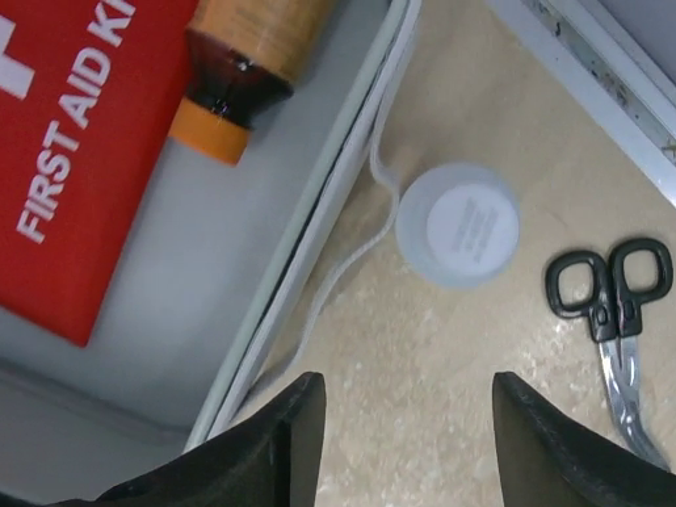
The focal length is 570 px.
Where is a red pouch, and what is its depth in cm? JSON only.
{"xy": [16, 95], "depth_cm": 22.3}
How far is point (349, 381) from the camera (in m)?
0.29
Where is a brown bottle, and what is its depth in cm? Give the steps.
Location: (251, 36)
Opposite edges: (188, 40), (291, 87)
Size in the image = sqrt((291 - 188)^2 + (87 - 40)^2) = 113 px
Real size ≈ 4.0 cm
Distance = focal length * real size / size in the image = 570 * 4.0 / 113 = 20.2 cm
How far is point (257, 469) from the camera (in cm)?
8.7
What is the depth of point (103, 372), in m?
0.27
